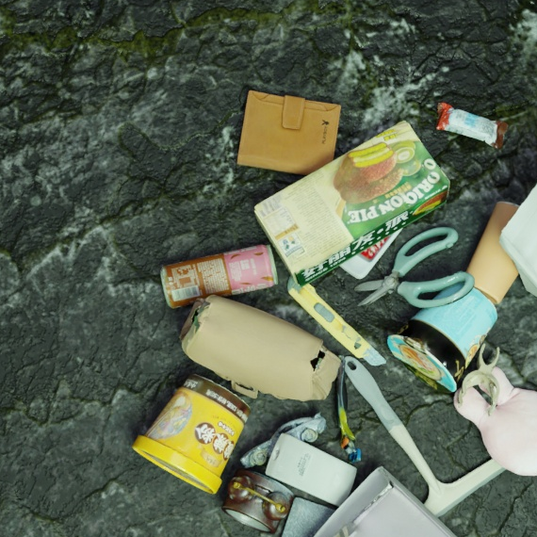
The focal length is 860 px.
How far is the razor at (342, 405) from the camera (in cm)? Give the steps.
Edge pixels: (340, 360), (358, 461)
Actual span across the view: about 13.3 cm
Span in the image = sqrt((358 - 340)^2 + (461 - 360)^2) = 103 px
Distance from the camera = focal length * actual span / span in the image = 860 * 13.3 / 103 = 111.0 cm
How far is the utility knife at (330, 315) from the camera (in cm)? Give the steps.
Edge pixels: (289, 277), (377, 365)
Actual span across the view: about 16.8 cm
Span in the image = sqrt((377 - 289)^2 + (365 - 277)^2) = 124 px
Distance from the camera = focal length * actual span / span in the image = 860 * 16.8 / 124 = 116.5 cm
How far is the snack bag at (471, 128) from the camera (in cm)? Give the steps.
Edge pixels: (437, 113), (504, 134)
Actual span across the view: about 9.9 cm
Span in the image = sqrt((504 - 437)^2 + (134 - 113)^2) = 70 px
Distance from the camera = focal length * actual span / span in the image = 860 * 9.9 / 70 = 121.6 cm
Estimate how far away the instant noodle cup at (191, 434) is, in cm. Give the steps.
Edge pixels: (221, 385), (173, 475)
Actual span across the view: about 12.8 cm
Span in the image = sqrt((221 - 173)^2 + (475 - 385)^2) = 102 px
Distance from the camera = focal length * actual span / span in the image = 860 * 12.8 / 102 = 107.9 cm
